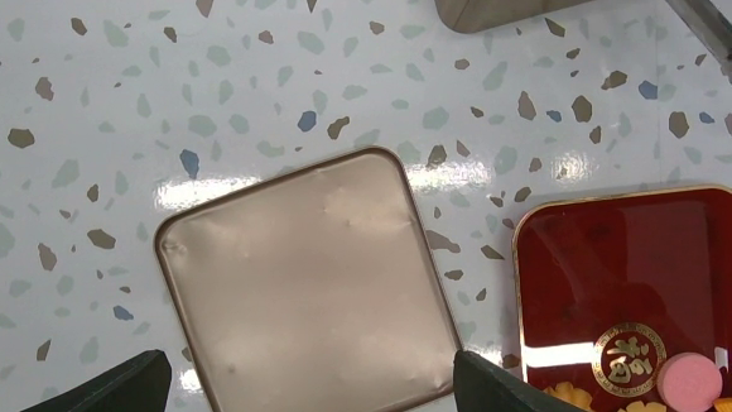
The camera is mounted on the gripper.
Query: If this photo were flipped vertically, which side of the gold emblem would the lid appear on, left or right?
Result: Left.
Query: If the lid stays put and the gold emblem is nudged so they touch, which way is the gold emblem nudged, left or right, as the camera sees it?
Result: Left.
